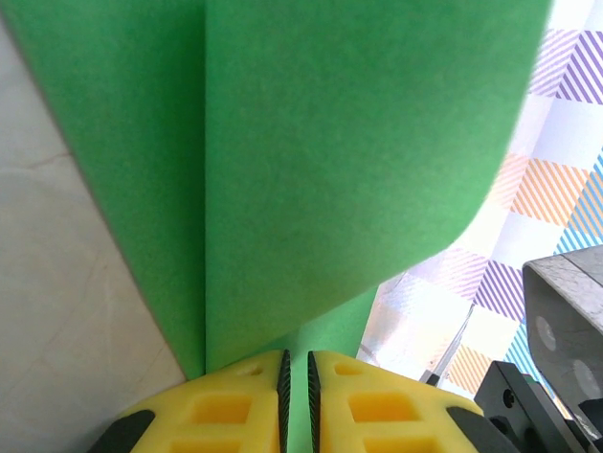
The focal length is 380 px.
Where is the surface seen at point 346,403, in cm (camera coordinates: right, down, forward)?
(0.8, 3.1, 6.6)

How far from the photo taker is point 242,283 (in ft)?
0.216

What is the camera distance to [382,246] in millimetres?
61

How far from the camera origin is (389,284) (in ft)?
0.561

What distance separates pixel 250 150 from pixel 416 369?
34.8cm

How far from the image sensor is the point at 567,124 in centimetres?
52.4

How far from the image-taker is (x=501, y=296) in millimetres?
628

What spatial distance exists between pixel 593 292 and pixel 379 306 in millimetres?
88

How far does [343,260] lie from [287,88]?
28 mm

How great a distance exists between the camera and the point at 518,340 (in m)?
0.628

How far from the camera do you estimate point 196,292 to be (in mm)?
67

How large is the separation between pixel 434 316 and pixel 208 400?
0.286 meters

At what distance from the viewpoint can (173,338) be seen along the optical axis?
0.067m

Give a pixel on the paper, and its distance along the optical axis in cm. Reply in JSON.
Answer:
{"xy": [348, 139], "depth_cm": 5.2}

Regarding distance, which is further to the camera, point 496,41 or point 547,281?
point 547,281

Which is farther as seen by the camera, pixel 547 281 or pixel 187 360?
pixel 547 281

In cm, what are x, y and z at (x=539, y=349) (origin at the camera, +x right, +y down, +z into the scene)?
(7.6, 3.9, 12.0)

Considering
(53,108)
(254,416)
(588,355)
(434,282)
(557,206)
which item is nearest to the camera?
(53,108)
